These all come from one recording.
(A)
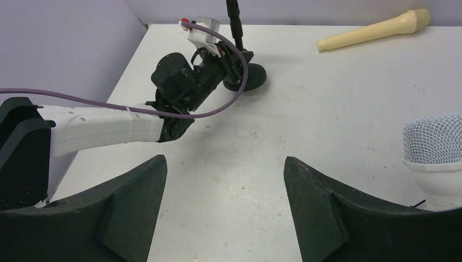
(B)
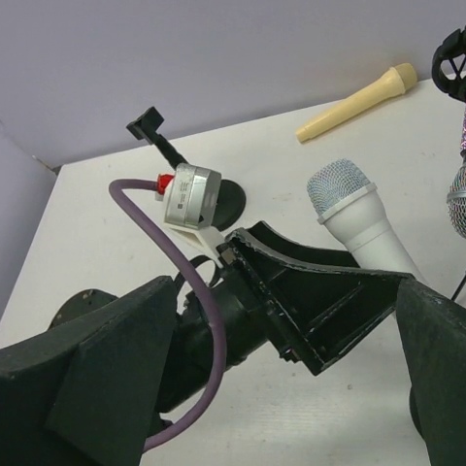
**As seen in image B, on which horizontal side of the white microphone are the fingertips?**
left

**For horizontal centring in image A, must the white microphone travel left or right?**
left

